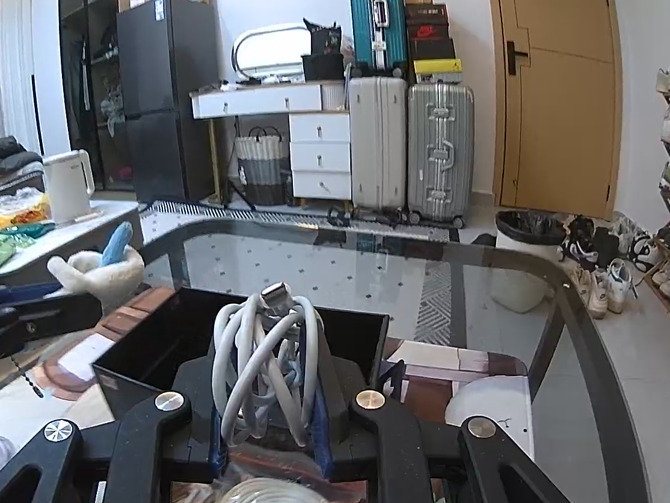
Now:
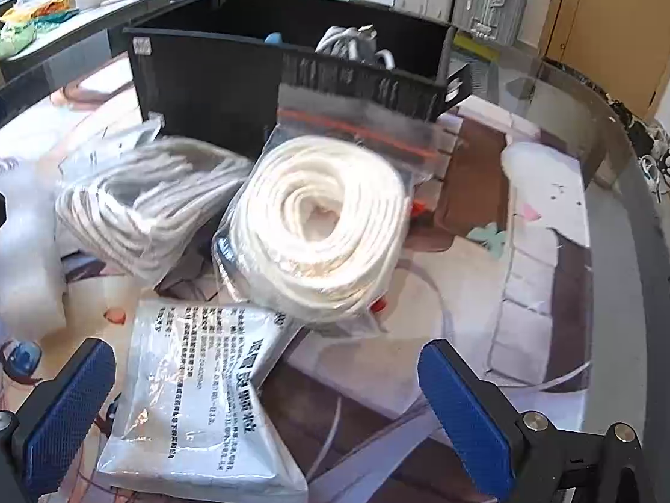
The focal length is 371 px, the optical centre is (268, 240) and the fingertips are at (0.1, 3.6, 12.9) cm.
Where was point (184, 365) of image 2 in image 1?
out of view
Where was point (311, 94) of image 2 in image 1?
[254, 447]
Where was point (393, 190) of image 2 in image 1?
out of view
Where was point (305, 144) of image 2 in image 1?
[253, 489]
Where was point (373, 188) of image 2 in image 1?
out of view
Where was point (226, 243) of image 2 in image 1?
out of view
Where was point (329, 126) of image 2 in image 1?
[272, 466]
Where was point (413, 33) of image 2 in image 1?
[354, 331]
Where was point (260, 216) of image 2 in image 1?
out of view
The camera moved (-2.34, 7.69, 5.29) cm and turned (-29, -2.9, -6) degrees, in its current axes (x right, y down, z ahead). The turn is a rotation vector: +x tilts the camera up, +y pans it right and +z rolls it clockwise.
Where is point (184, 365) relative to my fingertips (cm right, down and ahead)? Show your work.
In image 1: out of view, so can't triangulate
Estimated depth: about 12.7 cm
Right of the camera: about -3.0 cm
Down from the camera: about 4.5 cm
From the fingertips = (right, down, depth) - fingertips = (-3.0, 4.5, 12.7) - (0.1, 3.6, 12.9) = (-3.1, 0.9, -0.2) cm
Would closing now pinch that exact spot? maybe
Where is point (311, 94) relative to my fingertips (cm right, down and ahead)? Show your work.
In image 1: (254, 447)
Lens distortion: too large to triangulate
Estimated depth: about 15.7 cm
Right of the camera: about 1.9 cm
Down from the camera: about -6.6 cm
From the fingertips = (right, down, depth) - fingertips = (1.9, -6.6, 15.7) - (0.1, 3.6, 12.9) = (1.8, -10.2, 2.8) cm
Would closing now pinch that exact spot? no
